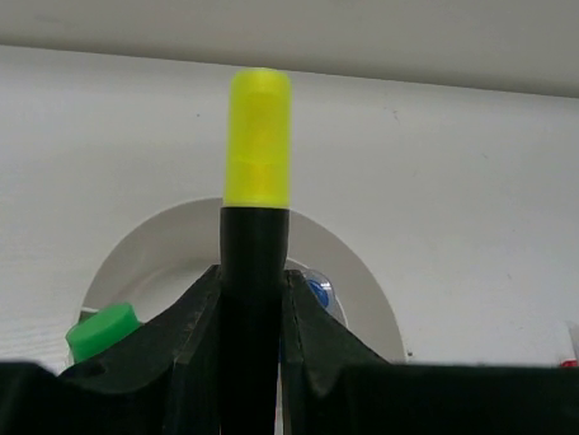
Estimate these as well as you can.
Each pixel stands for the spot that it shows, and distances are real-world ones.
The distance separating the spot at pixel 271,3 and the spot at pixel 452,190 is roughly 8.9 inches.
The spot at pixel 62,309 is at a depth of 10.9 inches.
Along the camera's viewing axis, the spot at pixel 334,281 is 9.8 inches out.
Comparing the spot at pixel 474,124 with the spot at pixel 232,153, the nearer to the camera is the spot at pixel 232,153.
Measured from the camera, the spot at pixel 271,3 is 15.4 inches away.
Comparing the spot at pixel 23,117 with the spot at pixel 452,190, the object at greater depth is the spot at pixel 452,190.
